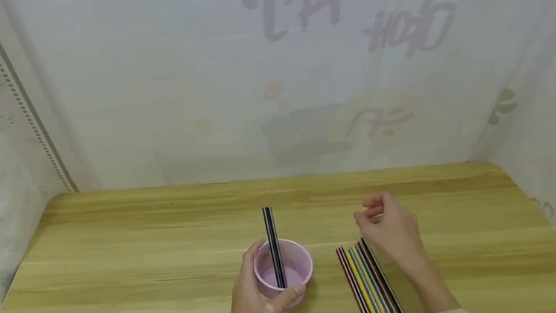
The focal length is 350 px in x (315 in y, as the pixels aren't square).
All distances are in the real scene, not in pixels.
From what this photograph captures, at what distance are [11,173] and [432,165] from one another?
844 mm

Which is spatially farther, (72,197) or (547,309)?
(72,197)

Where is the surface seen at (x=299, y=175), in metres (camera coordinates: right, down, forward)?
(0.045, 0.047, 0.775)

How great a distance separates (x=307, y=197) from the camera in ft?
2.393

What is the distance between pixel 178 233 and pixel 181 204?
68 millimetres

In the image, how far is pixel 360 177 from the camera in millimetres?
786

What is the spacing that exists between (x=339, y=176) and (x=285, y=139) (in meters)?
0.178

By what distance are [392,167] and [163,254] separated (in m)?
0.531

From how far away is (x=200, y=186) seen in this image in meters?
0.744

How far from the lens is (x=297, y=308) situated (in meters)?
0.590

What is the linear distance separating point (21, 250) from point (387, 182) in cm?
75.0

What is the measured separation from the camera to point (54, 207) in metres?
0.692

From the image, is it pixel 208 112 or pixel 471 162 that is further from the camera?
pixel 471 162

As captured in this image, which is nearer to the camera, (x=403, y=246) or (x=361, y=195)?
(x=403, y=246)

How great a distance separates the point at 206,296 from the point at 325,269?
216 millimetres

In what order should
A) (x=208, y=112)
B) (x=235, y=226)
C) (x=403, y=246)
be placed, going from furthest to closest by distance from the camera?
1. (x=235, y=226)
2. (x=208, y=112)
3. (x=403, y=246)

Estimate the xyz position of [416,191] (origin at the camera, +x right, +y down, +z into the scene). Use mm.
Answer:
(280, 80, 762)

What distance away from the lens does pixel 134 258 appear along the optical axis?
632mm

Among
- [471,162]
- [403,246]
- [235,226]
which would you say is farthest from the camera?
[471,162]

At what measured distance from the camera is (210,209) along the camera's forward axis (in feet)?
2.301

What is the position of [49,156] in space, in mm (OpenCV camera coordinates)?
(-452, 0, 632)

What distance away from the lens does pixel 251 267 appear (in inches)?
20.79

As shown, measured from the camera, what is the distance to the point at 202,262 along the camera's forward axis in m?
0.636
